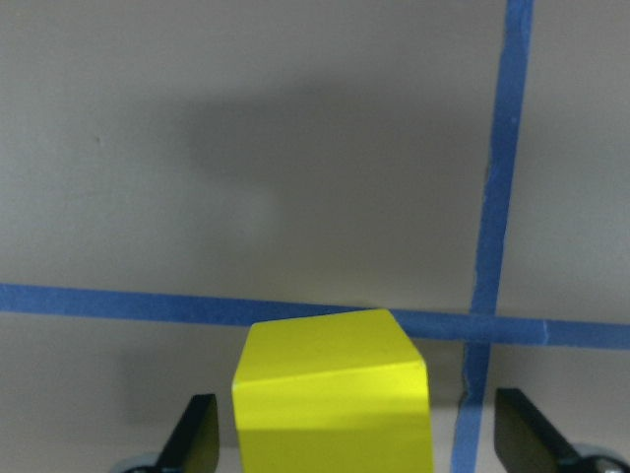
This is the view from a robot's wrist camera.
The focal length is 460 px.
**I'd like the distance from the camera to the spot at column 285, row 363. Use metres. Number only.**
0.123

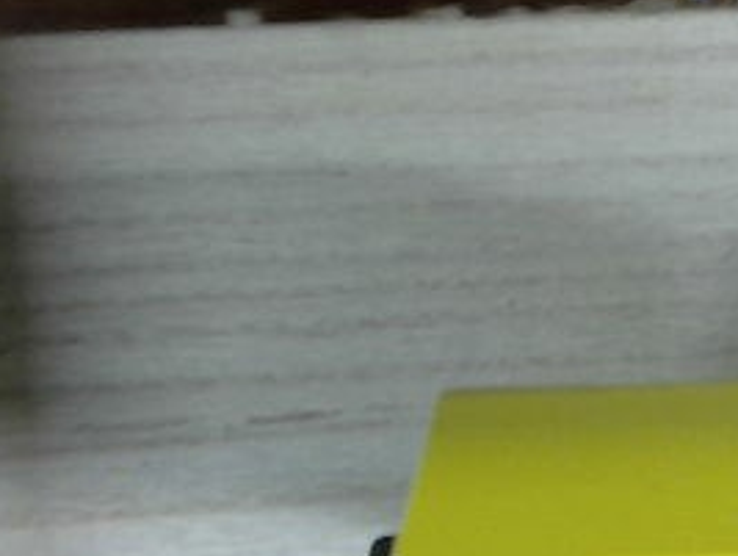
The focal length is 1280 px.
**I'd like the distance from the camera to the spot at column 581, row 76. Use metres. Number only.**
0.200

